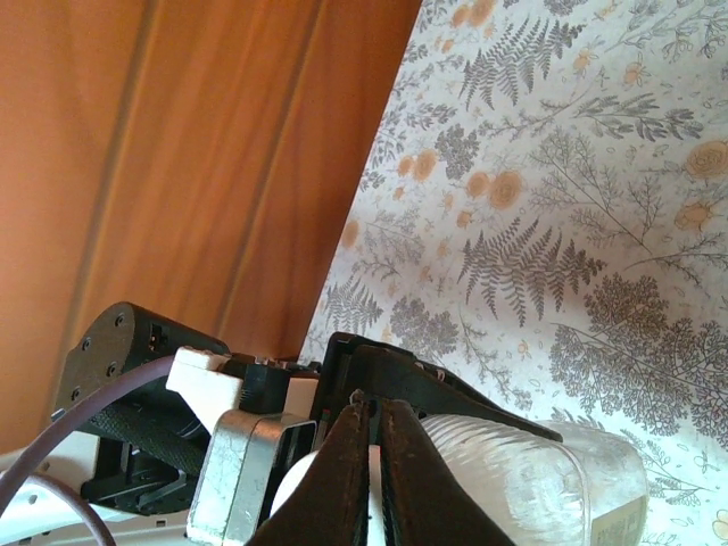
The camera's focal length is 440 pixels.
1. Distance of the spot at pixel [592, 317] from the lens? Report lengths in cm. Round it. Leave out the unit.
34
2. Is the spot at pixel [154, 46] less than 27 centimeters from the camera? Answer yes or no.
No.
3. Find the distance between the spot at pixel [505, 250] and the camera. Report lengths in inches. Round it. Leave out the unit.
17
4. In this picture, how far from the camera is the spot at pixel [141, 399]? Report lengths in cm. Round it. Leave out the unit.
20
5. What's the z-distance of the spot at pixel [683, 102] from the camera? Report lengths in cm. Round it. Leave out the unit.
32
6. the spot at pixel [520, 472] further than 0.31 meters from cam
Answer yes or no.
No.
